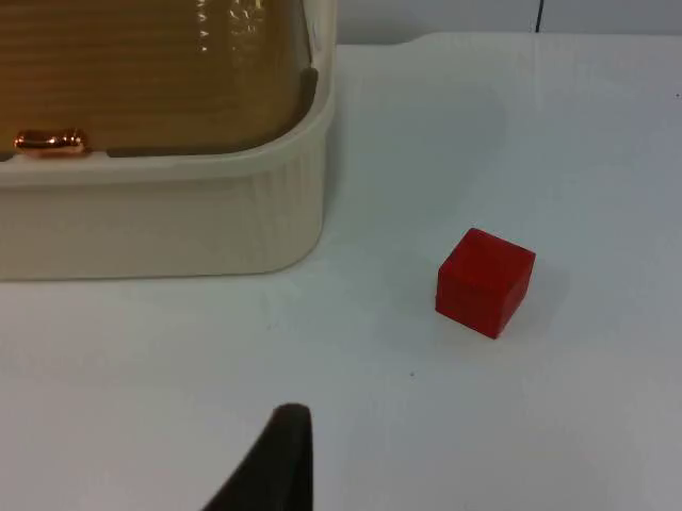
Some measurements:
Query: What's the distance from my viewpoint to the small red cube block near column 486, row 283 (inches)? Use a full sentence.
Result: In camera coordinates, the small red cube block near column 486, row 283 has a depth of 17.1 inches.
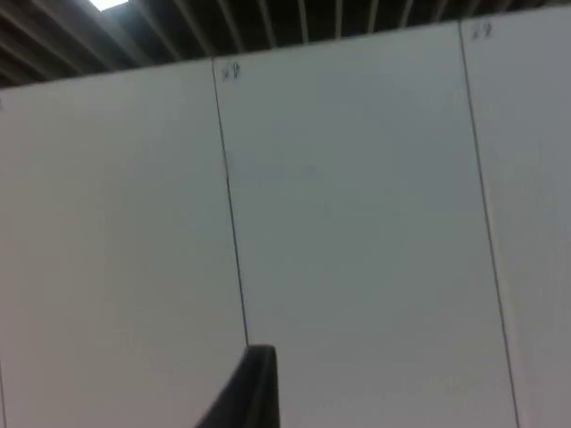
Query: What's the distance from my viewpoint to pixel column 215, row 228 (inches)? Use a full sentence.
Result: In camera coordinates, pixel column 215, row 228 has a depth of 24.5 inches.
